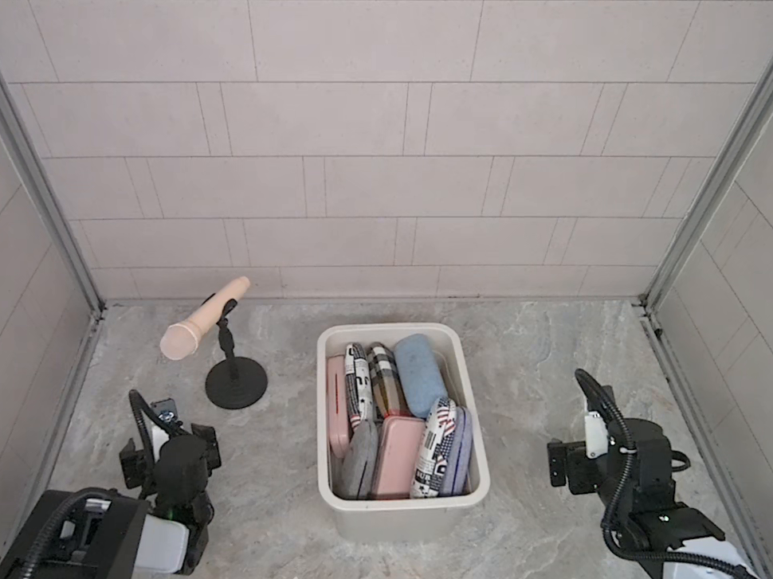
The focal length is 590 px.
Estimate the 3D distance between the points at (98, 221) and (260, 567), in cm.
69.9
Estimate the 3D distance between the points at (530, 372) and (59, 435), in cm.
86.5
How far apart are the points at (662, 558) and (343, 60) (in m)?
0.788
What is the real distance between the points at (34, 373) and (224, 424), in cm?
34.9
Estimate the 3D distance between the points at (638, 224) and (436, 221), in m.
0.387
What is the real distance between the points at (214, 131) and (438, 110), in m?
0.371
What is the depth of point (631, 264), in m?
1.196
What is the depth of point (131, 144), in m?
0.991
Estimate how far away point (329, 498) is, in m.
0.762
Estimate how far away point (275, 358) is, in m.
1.126
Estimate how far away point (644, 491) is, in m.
0.640
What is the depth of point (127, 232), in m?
1.127
